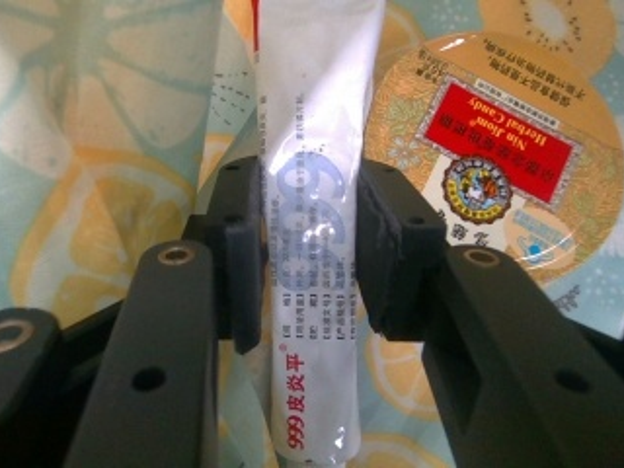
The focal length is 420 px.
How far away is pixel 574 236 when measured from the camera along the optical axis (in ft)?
0.368

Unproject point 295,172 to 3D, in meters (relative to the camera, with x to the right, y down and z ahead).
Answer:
(-0.004, -0.013, 0.088)

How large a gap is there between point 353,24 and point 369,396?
9.4cm

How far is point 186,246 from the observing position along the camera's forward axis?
7.6 cm

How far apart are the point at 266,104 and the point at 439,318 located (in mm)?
55

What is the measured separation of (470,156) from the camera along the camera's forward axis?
4.40 inches

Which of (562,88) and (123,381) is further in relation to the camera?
(562,88)

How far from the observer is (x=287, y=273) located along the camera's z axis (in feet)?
0.287

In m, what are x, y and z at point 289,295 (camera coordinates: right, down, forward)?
(-0.005, 0.013, 0.087)

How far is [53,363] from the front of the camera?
55 mm

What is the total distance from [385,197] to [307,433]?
0.168ft

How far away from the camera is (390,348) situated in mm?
123

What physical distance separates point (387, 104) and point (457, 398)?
0.073 metres

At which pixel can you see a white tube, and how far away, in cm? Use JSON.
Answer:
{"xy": [312, 117], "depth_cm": 8.9}

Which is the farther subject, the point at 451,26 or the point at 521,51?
the point at 451,26

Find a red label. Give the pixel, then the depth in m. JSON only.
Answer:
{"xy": [496, 155], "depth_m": 0.113}

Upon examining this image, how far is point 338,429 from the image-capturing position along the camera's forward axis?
9.1 centimetres

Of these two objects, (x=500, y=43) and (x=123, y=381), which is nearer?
(x=123, y=381)

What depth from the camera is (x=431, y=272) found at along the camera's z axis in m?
0.077
